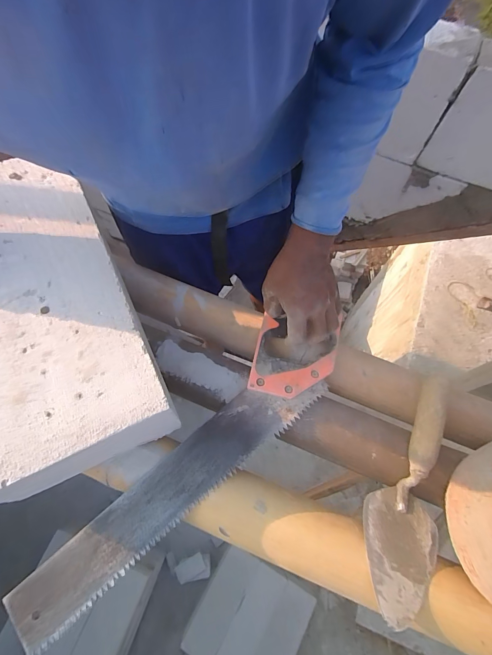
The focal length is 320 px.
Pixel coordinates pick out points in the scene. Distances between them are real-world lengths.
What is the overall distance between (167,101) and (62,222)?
309mm

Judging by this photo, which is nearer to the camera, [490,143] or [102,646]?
[490,143]

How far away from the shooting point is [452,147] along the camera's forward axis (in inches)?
25.17

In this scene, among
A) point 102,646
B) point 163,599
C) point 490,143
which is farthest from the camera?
point 163,599

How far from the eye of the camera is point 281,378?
43.3 centimetres

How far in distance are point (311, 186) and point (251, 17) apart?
0.621 feet

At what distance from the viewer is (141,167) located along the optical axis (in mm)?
255

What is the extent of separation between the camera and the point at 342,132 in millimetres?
310

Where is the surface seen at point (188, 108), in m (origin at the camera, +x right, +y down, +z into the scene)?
(-0.036, -0.136, 0.200)

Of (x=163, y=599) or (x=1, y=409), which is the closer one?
(x=1, y=409)

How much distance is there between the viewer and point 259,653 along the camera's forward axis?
1.869 meters

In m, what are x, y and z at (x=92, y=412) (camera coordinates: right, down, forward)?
(-0.157, 0.087, 0.329)

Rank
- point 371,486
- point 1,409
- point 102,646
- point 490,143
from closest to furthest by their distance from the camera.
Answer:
1. point 1,409
2. point 490,143
3. point 102,646
4. point 371,486

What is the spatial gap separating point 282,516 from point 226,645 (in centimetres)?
218.5

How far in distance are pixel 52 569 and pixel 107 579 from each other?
0.065m

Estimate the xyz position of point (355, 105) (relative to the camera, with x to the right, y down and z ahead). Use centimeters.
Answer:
(10.2, -20.6, 29.9)

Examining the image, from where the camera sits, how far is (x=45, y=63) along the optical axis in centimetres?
17.1

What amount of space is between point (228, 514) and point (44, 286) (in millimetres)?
350

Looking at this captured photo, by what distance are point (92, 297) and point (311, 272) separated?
261 mm

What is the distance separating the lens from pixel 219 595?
196.0 centimetres

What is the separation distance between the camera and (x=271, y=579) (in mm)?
2034

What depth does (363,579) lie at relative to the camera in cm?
35.9

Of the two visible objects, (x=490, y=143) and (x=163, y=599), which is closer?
(x=490, y=143)
